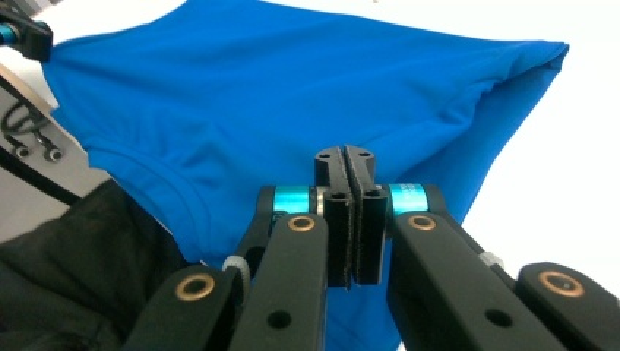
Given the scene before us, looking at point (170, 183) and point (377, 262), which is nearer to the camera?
point (377, 262)

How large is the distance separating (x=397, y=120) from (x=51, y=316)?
0.370 meters

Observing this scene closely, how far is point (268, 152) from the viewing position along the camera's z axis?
0.192 meters

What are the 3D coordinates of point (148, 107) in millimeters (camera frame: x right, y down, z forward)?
(-120, -50, 236)

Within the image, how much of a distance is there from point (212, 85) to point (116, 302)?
258 millimetres

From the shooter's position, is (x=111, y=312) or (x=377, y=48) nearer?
(x=377, y=48)

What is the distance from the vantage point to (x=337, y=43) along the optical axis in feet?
0.822

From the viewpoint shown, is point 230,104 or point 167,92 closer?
point 230,104

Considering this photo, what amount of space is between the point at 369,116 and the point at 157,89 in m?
0.166

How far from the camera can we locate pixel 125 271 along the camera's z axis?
0.349 m

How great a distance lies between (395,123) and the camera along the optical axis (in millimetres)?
197

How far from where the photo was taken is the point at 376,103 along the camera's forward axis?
0.206m

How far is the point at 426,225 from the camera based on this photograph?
0.074 metres

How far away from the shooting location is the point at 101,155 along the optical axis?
21.5cm

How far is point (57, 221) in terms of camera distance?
1.262 feet

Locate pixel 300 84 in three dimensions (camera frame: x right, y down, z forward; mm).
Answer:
(-6, -65, 226)

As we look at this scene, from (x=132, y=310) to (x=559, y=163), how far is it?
1.275 feet

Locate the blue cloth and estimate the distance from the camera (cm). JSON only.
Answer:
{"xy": [293, 94], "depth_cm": 22.0}
